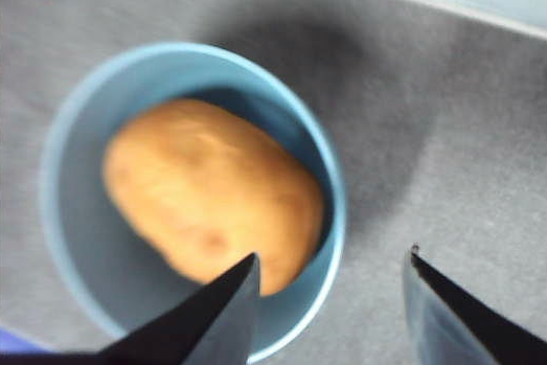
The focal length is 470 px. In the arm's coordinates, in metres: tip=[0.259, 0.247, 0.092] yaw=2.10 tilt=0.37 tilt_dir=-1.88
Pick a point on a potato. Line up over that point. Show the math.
Potato: at (212, 197)
Going straight down, the gripper lands at: (381, 214)
Error right in the picture ≈ -0.051 m
Error up in the picture ≈ 0.014 m
Picture right, in the arm's axes = (cos(yaw), sin(yaw)) = (cos(2.10), sin(2.10)) = (-0.505, 0.863)
Picture up, in the arm's axes = (-sin(yaw), cos(yaw)) = (-0.863, -0.505)
Move = error right × picture right + error up × picture up = -0.051 × (-0.505, 0.863) + 0.014 × (-0.863, -0.505) = (0.014, -0.051) m
Target = tip + move = (0.259, 0.247) + (0.014, -0.051) = (0.273, 0.196) m
Length of the move = √(0.014² + (-0.051)²) = 0.053 m
Lined up before moving (within 0.02 m)? 0.053 ≥ 0.02, so no
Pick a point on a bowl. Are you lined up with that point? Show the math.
Bowl: at (83, 133)
Going straight down, the gripper lands at: (381, 214)
Error right in the picture ≈ -0.109 m
Error up in the picture ≈ 0.035 m
Picture right, in the arm's axes = (cos(yaw), sin(yaw)) = (cos(2.10), sin(2.10)) = (-0.505, 0.863)
Picture up, in the arm's axes = (-sin(yaw), cos(yaw)) = (-0.863, -0.505)
Move = error right × picture right + error up × picture up = -0.109 × (-0.505, 0.863) + 0.035 × (-0.863, -0.505) = (0.025, -0.112) m
Target = tip + move = (0.259, 0.247) + (0.025, -0.112) = (0.284, 0.135) m
Length of the move = √(0.025² + (-0.112)²) = 0.115 m
Lined up (within 0.02 m)? 0.115 ≥ 0.02, so no
